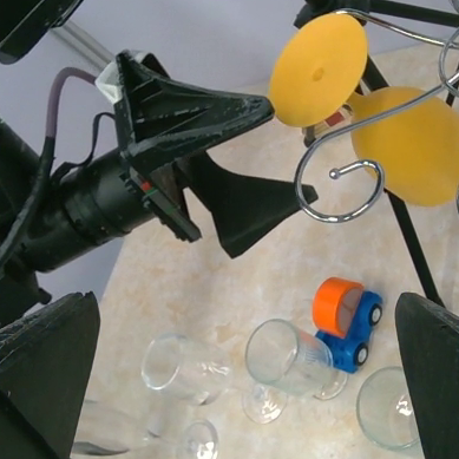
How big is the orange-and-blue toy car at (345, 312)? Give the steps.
Actual size ≈ 8.5 cm
Opposite edges: (332, 354), (355, 283)
Size in the image = sqrt((355 - 332)^2 + (354 - 283)^2) = 75 px
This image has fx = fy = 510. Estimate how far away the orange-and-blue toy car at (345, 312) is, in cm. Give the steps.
Depth = focal length * actual size / size in the image = 510 * 8.5 / 75 = 57.8 cm
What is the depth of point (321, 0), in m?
0.440
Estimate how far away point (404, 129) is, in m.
0.362
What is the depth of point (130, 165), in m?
0.296
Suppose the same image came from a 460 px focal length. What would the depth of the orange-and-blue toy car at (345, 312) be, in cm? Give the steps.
Depth = focal length * actual size / size in the image = 460 * 8.5 / 75 = 52.1 cm
